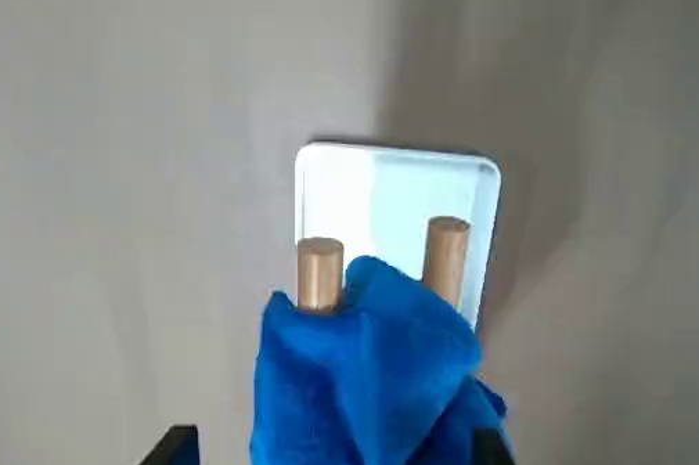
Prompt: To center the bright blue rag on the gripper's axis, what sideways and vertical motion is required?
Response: right 1.0cm; up 1.2cm

